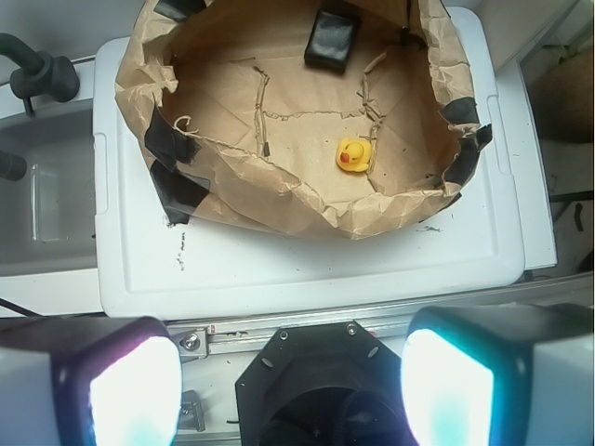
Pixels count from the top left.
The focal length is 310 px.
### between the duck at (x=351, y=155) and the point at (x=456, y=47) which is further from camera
The duck at (x=351, y=155).

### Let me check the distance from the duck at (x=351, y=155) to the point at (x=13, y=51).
About 13.6 inches.

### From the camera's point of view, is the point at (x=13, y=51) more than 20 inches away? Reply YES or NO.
NO.

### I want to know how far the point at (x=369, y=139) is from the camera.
About 11.9 inches.

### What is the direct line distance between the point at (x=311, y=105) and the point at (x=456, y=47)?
About 5.5 inches.

